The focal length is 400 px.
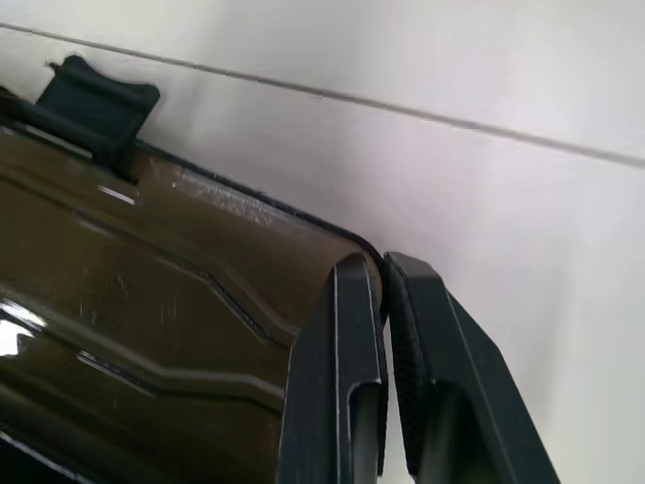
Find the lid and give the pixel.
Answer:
(152, 304)

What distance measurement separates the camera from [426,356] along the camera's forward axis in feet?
0.20

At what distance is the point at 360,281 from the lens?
0.253 ft

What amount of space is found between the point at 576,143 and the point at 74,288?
0.15m

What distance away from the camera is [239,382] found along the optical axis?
9.5 centimetres

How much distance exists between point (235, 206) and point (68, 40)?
3.94 inches

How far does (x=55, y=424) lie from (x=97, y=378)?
15 millimetres

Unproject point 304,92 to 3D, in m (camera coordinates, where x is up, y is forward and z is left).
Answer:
(0.049, 0.129, 0.004)

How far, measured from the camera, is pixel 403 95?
0.419 ft

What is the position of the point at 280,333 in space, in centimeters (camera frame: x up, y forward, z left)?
(-2.2, 9.7, 0.9)

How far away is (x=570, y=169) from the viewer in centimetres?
11.9

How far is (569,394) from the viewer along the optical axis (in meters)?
0.10

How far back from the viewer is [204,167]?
0.12m

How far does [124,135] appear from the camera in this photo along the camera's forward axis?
0.12 metres

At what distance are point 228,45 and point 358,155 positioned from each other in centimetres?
6.0

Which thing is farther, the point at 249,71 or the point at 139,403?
the point at 249,71

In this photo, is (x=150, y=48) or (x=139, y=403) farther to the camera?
(x=150, y=48)
